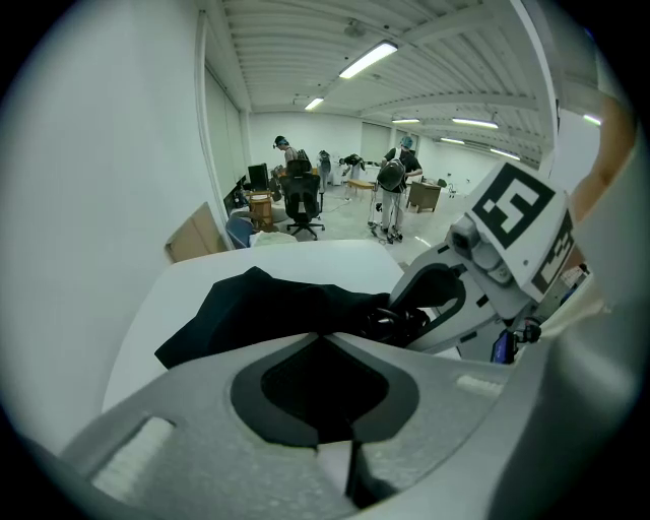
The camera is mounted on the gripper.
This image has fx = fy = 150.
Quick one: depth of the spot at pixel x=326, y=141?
166.2 inches
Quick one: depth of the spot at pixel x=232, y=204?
96.7 inches
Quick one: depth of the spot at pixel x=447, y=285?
5.6 inches
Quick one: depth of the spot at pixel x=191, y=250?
26.7 inches
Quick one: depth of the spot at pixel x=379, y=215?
125.6 inches
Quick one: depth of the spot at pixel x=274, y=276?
12.0 inches
